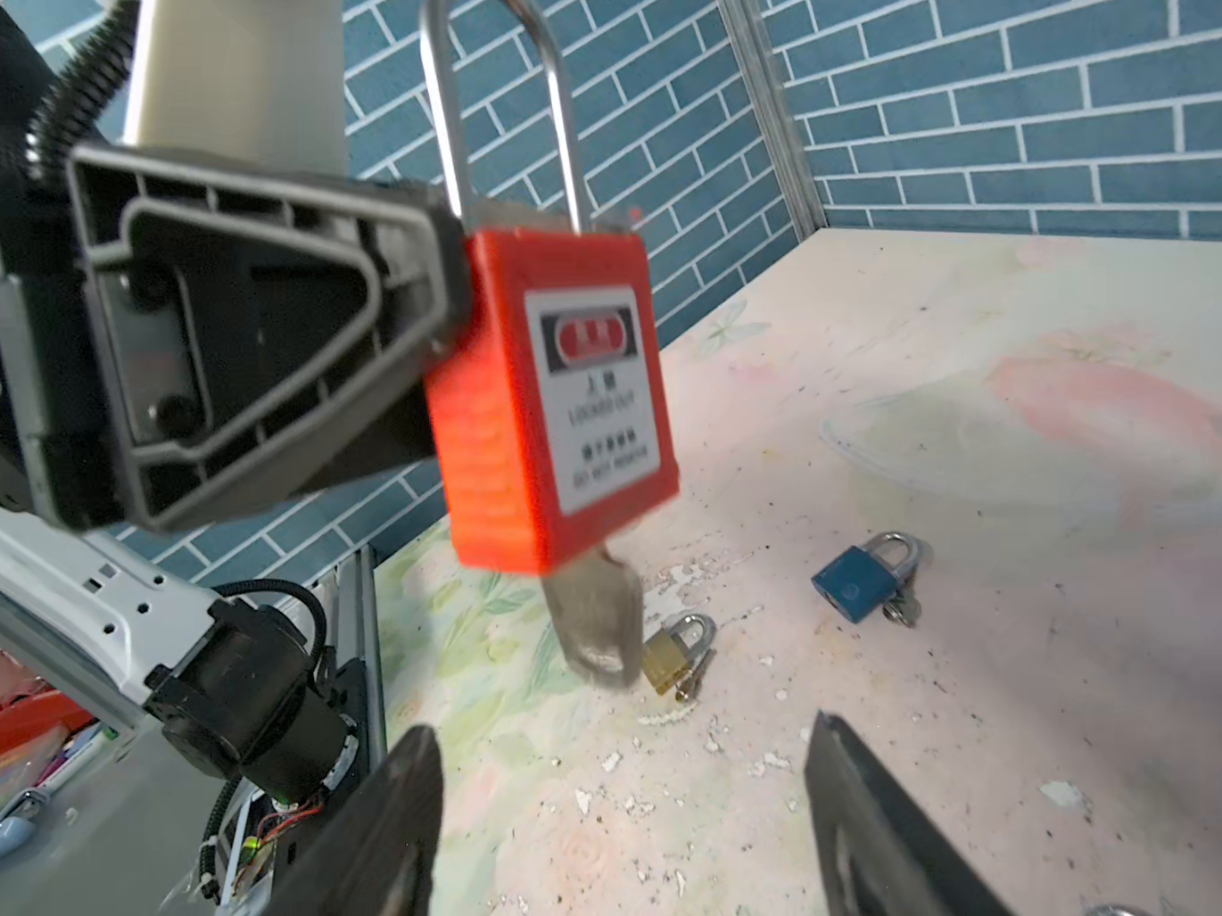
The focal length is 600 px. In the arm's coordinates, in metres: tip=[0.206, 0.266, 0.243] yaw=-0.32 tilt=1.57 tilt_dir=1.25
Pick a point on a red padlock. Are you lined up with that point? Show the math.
Red padlock: pixel (550, 401)
Going straight down, the gripper lands: below the picture
Gap right in the picture ≈ 0.014 m
Gap up in the picture ≈ 0.018 m
Picture right, in the arm's axes = (cos(yaw), sin(yaw)) = (cos(-0.32), sin(-0.32)) = (0.949, -0.315)
Picture up, in the arm's axes = (-sin(yaw), cos(yaw)) = (0.315, 0.949)
Move = gap right × picture right + gap up × picture up = 0.014 × (0.949, -0.315) + 0.018 × (0.315, 0.949) = (0.019, 0.013) m
Target = tip + move = (0.206, 0.266) + (0.019, 0.013) = (0.225, 0.279) m
Length of the move = √(0.019² + 0.013²) = 0.023 m
Lined up (within 0.02 m)? 0.023 ≥ 0.02, so no
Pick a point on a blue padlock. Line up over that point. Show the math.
Blue padlock: pixel (861, 582)
Going straight down, the gripper lands: below the picture
Gap right in the picture ≈ 0.062 m
Gap up in the picture ≈ 0.212 m
Picture right, in the arm's axes = (cos(yaw), sin(yaw)) = (cos(-0.32), sin(-0.32)) = (0.949, -0.315)
Picture up, in the arm's axes = (-sin(yaw), cos(yaw)) = (0.315, 0.949)
Move = gap right × picture right + gap up × picture up = 0.062 × (0.949, -0.315) + 0.212 × (0.315, 0.949) = (0.126, 0.182) m
Target = tip + move = (0.206, 0.266) + (0.126, 0.182) = (0.332, 0.448) m
Length of the move = √(0.126² + 0.182²) = 0.221 m
Lined up already (within 0.02 m)? 0.221 ≥ 0.02, so no
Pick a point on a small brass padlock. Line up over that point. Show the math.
Small brass padlock: pixel (671, 651)
Going straight down, the gripper lands: below the picture
Gap right in the picture ≈ -0.062 m
Gap up in the picture ≈ 0.220 m
Picture right, in the arm's axes = (cos(yaw), sin(yaw)) = (cos(-0.32), sin(-0.32)) = (0.949, -0.315)
Picture up, in the arm's axes = (-sin(yaw), cos(yaw)) = (0.315, 0.949)
Move = gap right × picture right + gap up × picture up = -0.062 × (0.949, -0.315) + 0.220 × (0.315, 0.949) = (0.010, 0.228) m
Target = tip + move = (0.206, 0.266) + (0.010, 0.228) = (0.216, 0.494) m
Length of the move = √(0.010² + 0.228²) = 0.228 m
Lined up already (within 0.02 m)? 0.228 ≥ 0.02, so no
